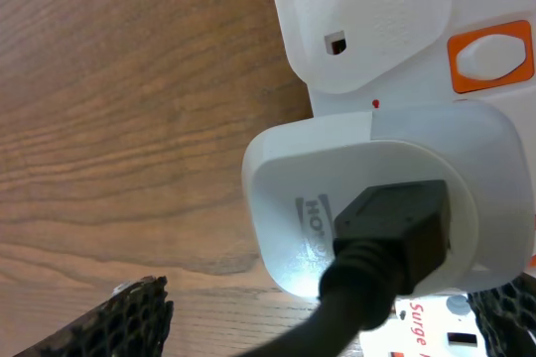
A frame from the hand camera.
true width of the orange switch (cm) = 2.1
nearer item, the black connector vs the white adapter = black connector
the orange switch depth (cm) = 8.4
